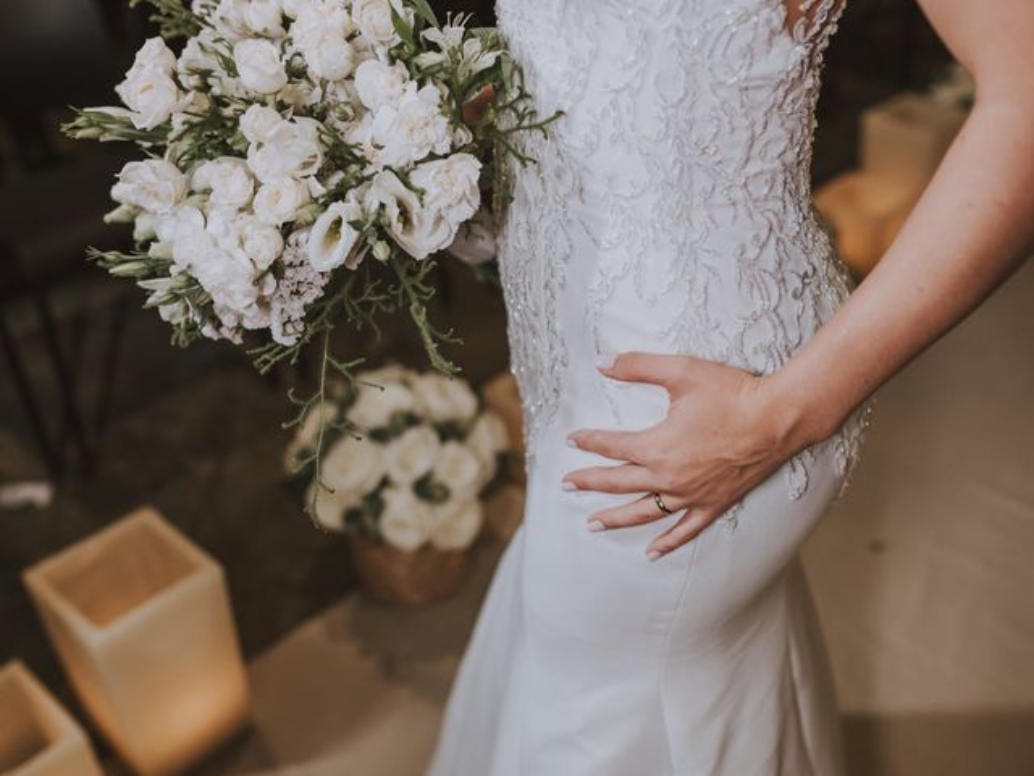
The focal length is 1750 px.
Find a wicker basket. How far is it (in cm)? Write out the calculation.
Pixel: (407, 571)
Edge pixels: (356, 565), (462, 577)
Apparent size = √((462 - 356)² + (577 - 565)²) = 107 px
Real size ≈ 13.1 cm
Depth = focal length × real size / apparent size = 1750 × 13.1 / 107 = 214.3 cm
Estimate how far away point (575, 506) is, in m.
1.36
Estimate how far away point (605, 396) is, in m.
1.31
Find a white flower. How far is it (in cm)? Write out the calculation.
Pixel: (409, 217)
Edge pixels: (374, 177), (440, 249)
Apparent size = √((440 - 374)² + (249 - 177)²) = 98 px
Real size ≈ 6.7 cm
Depth = focal length × real size / apparent size = 1750 × 6.7 / 98 = 119.6 cm
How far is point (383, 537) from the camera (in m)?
2.05
